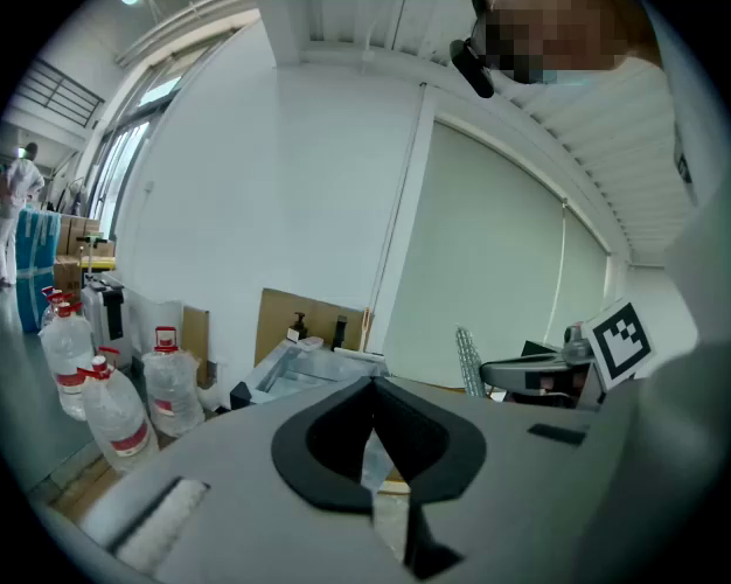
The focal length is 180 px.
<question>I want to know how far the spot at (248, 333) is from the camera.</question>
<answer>Roughly 0.896 meters.</answer>
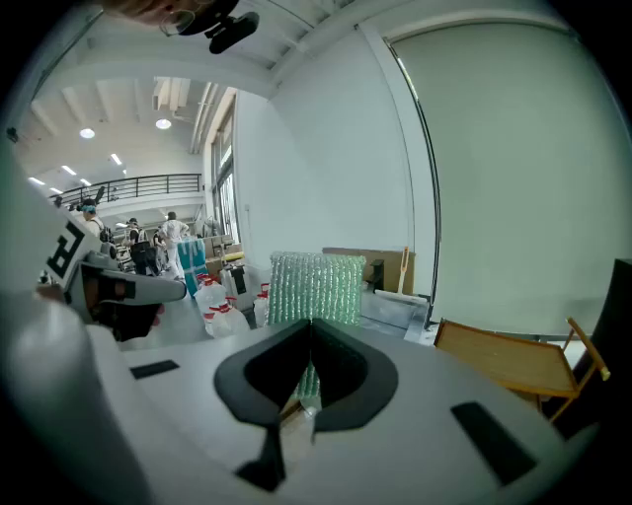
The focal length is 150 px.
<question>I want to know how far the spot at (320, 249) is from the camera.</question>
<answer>Roughly 1.113 meters.</answer>
